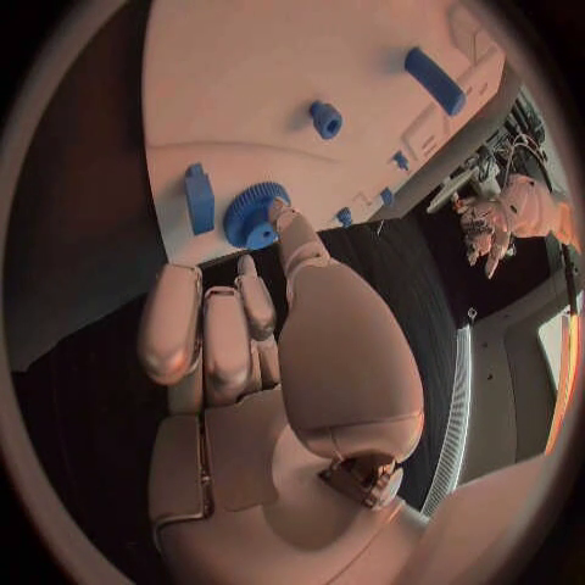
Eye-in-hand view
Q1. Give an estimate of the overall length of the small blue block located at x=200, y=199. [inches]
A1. 1.3

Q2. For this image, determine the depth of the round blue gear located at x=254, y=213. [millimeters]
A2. 120

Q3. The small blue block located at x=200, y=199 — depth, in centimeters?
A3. 6.7

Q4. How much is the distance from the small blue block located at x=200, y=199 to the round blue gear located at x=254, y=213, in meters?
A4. 0.056

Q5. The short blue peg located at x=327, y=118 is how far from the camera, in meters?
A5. 0.060

